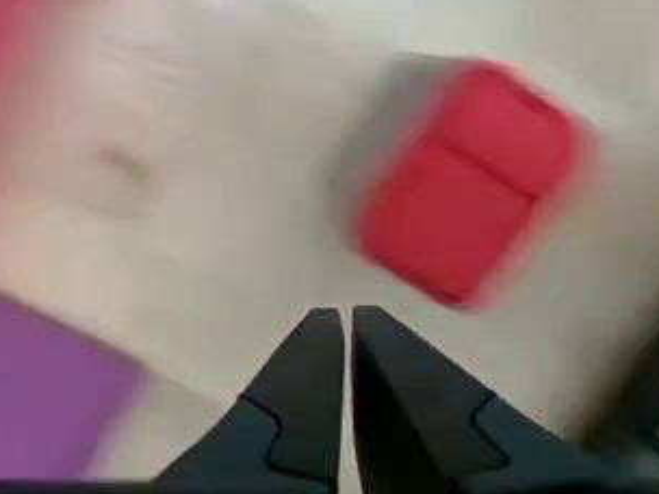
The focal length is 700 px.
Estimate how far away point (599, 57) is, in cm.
26.1
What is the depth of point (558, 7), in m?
0.26
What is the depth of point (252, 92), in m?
0.27
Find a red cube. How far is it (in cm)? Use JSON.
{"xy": [467, 180], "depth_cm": 19.2}
